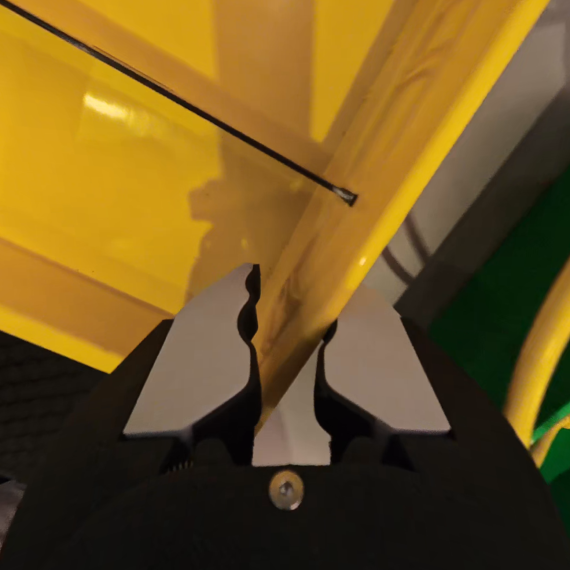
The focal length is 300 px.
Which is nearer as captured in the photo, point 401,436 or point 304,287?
point 401,436

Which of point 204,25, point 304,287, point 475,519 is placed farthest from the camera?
point 204,25

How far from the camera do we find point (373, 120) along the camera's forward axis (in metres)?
0.125

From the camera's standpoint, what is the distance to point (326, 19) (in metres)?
0.142

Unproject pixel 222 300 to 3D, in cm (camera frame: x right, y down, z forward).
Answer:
(-2.2, 0.5, 10.4)

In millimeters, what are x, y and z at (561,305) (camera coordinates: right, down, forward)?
(57, 4, 60)

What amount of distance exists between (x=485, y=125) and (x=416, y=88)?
0.304 feet

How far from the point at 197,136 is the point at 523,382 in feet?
0.580

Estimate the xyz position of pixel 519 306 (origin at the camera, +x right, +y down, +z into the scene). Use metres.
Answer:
(0.114, 0.011, 0.142)

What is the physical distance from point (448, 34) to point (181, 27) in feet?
0.412

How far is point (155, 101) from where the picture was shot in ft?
0.522

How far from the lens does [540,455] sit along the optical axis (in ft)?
0.455

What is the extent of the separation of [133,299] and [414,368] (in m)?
0.186

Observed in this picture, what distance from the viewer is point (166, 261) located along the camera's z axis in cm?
19.4

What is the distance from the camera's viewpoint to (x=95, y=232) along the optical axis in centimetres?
18.8

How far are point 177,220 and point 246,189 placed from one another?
4.7cm

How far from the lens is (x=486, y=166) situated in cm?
16.5

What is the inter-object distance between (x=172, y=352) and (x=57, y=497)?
36mm

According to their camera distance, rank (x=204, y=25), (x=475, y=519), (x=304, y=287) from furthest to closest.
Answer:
(x=204, y=25)
(x=304, y=287)
(x=475, y=519)

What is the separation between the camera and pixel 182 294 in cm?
20.2

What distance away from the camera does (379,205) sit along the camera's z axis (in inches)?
3.33

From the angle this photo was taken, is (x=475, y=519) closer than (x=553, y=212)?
Yes

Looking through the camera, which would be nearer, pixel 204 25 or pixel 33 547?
pixel 33 547
